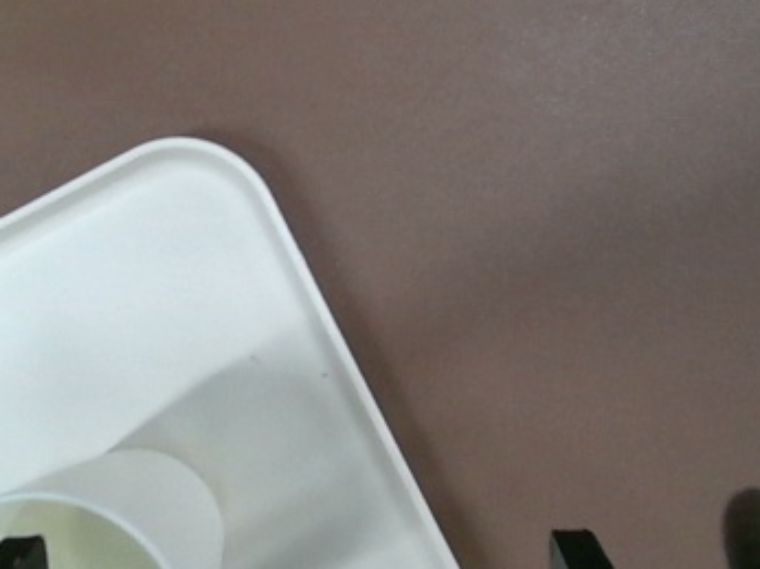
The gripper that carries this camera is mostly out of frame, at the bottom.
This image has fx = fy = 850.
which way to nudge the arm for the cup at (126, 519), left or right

left

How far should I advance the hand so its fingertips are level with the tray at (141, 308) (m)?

0.122 m

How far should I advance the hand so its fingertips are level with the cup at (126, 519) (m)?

0.040 m

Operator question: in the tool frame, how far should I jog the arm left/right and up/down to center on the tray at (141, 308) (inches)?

left: 2.3 in, then up: 0.9 in

